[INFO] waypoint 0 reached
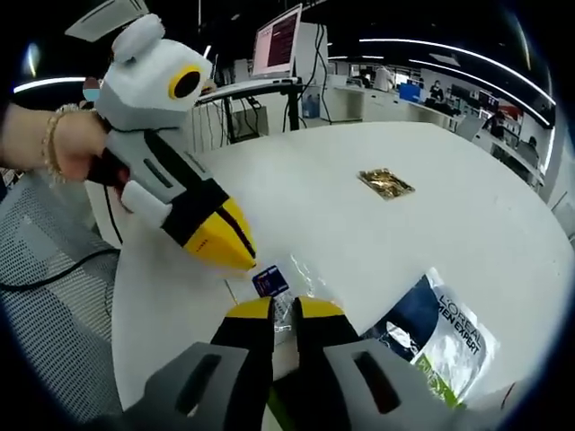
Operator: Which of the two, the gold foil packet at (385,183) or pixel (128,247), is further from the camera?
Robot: gold foil packet at (385,183)
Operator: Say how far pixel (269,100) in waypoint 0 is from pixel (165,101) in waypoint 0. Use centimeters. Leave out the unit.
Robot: 199.6
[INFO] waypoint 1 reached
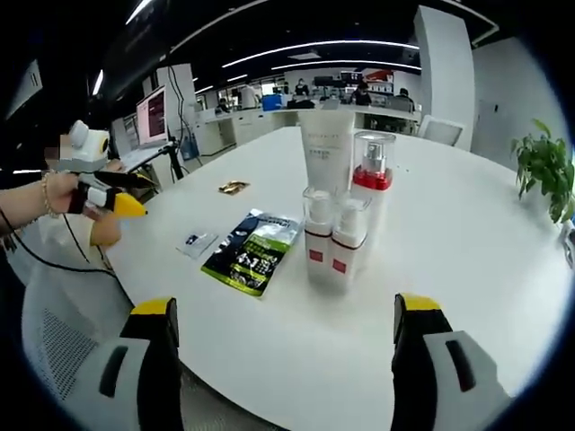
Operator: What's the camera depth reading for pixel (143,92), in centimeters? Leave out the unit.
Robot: 316.8
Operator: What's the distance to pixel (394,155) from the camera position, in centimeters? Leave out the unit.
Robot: 57.0
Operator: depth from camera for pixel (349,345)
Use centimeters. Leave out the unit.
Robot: 15.4
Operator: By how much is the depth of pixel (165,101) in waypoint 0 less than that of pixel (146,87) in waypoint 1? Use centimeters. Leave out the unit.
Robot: 296.7
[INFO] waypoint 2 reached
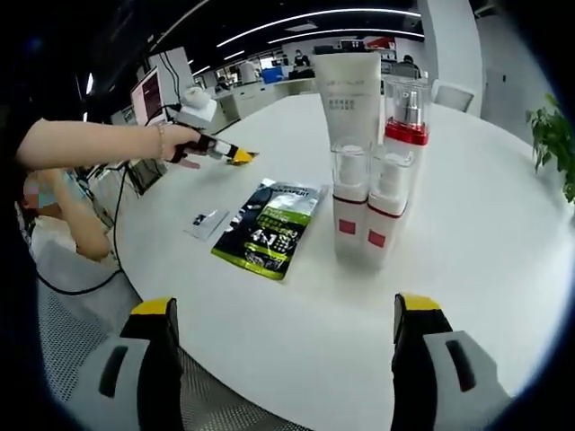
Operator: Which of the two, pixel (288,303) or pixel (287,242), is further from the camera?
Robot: pixel (287,242)
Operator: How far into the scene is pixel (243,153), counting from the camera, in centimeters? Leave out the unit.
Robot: 39.4
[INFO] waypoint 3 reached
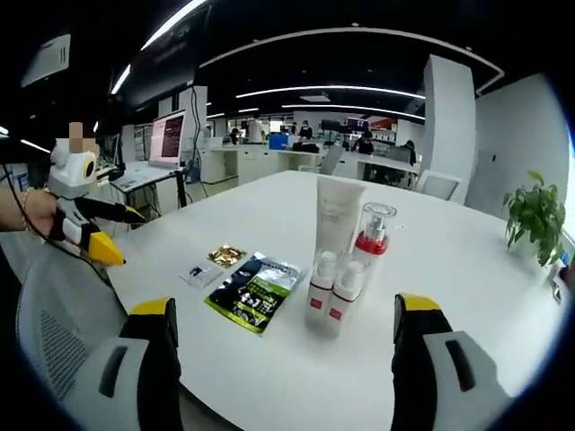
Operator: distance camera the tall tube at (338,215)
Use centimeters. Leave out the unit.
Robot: 22.2
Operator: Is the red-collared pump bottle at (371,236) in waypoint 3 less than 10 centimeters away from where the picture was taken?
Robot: no
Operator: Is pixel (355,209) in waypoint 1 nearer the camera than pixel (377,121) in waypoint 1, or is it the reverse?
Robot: pixel (355,209) in waypoint 1
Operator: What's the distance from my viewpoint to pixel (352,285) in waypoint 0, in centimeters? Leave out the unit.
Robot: 13.0
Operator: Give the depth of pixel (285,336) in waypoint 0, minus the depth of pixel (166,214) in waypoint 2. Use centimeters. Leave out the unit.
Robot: -24.0
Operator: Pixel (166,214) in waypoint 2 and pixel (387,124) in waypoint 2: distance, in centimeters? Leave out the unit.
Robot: 40.5
